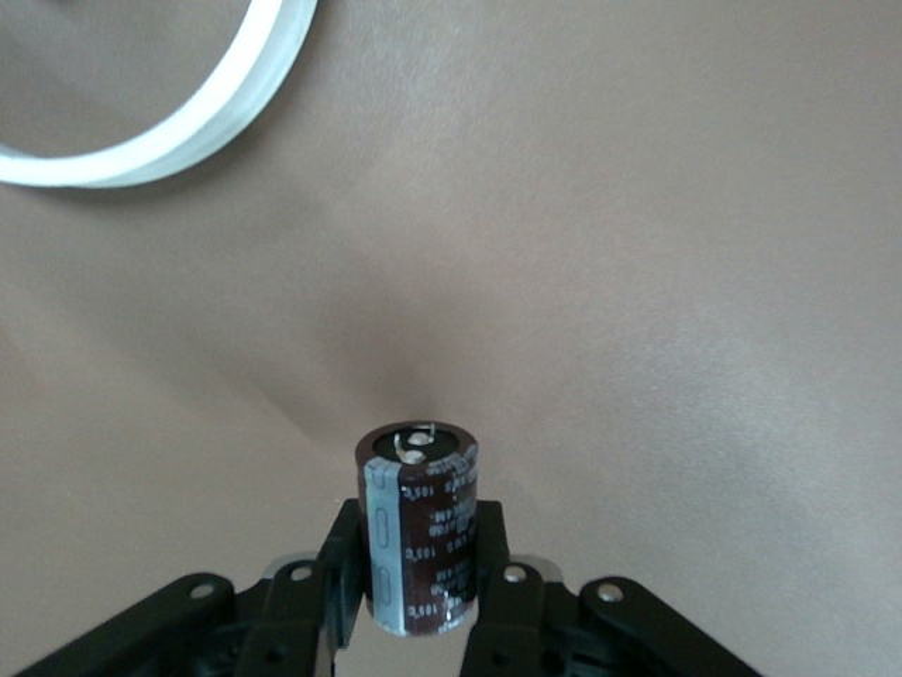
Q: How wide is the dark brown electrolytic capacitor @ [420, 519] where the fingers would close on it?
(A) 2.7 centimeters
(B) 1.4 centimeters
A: A
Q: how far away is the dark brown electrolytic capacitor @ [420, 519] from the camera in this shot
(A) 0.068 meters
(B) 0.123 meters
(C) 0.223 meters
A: B
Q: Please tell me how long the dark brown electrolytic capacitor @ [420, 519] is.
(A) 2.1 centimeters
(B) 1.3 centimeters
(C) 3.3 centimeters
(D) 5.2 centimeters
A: D
